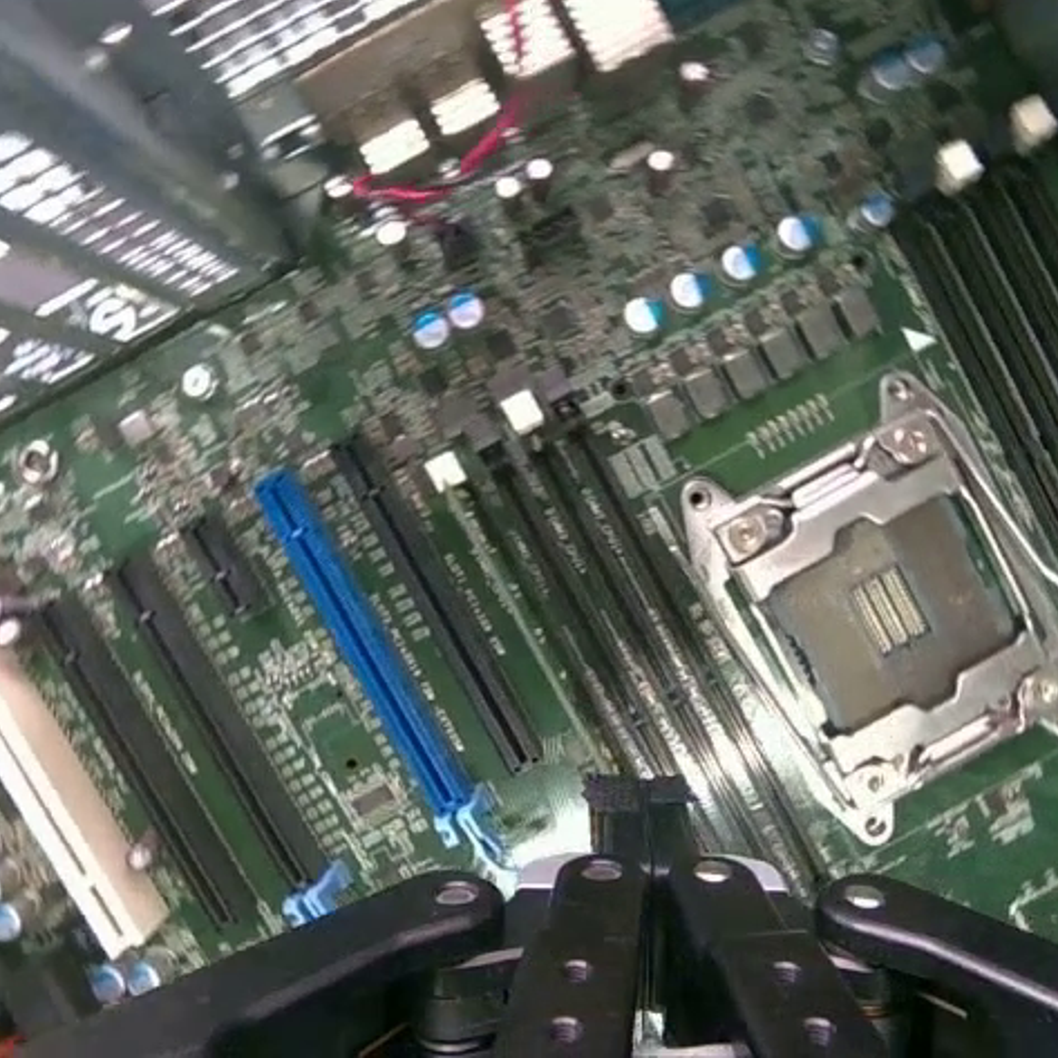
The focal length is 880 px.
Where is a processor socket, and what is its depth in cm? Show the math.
Location: (880, 587)
Edges: (814, 461), (978, 752)
Apparent size = √((978 - 814)² + (752 - 461)²) = 334 px
Actual size ≈ 8.3 cm
Depth = focal length · actual size / apparent size = 880 · 8.3 / 334 = 21.9 cm
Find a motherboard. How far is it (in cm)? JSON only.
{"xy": [741, 448], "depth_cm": 21.7}
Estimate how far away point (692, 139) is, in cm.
21.3
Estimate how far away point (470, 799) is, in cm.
21.1
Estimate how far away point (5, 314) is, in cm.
16.5
